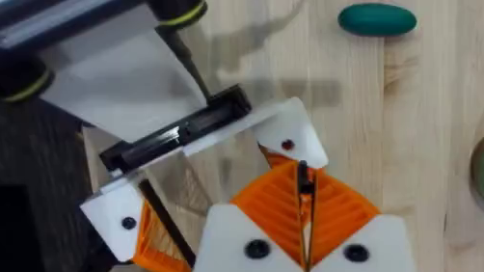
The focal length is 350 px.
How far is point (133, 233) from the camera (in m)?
0.260
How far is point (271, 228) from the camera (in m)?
0.156
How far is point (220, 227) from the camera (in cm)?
15.1
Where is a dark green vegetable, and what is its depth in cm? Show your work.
Pixel: (369, 19)
Endpoints: (338, 19), (416, 19)
Size in the image = 416 − 338 = 78 px
True size ≈ 8.7 cm
Distance = focal length × true size / size in the image = 350 × 8.7 / 78 = 39.0 cm
